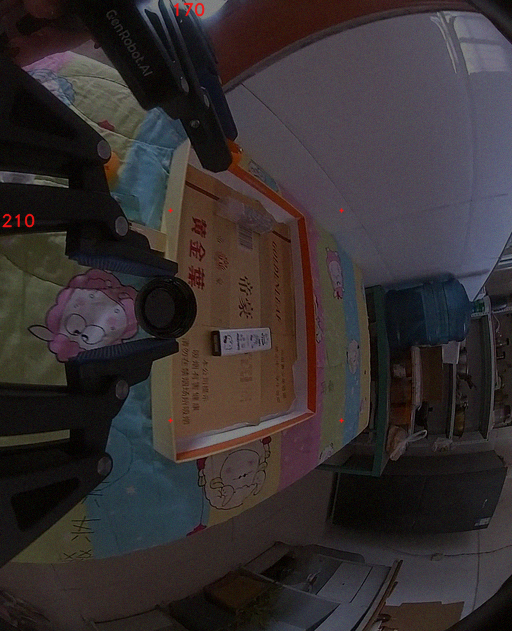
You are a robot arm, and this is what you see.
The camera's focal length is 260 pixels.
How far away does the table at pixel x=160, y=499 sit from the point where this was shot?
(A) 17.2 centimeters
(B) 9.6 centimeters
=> A
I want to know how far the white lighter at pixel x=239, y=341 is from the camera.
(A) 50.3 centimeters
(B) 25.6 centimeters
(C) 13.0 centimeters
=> B
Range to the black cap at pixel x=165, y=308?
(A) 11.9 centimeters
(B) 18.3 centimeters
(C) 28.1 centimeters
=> A
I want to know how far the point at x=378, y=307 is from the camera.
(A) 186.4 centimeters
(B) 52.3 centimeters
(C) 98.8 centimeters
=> C
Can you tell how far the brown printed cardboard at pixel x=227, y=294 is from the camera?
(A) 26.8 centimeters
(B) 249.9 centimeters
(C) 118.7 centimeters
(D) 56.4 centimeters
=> A
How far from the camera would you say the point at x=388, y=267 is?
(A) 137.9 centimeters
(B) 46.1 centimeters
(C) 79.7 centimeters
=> C
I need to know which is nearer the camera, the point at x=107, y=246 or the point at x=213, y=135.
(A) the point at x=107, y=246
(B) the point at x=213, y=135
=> A
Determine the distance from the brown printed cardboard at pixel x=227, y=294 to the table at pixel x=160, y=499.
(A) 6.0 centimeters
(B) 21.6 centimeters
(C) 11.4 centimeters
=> B
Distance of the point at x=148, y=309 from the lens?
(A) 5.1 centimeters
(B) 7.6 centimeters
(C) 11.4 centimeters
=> C
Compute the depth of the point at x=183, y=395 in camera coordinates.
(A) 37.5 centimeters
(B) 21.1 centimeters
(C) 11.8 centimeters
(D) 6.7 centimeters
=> B
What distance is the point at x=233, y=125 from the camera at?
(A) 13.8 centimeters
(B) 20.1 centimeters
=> A
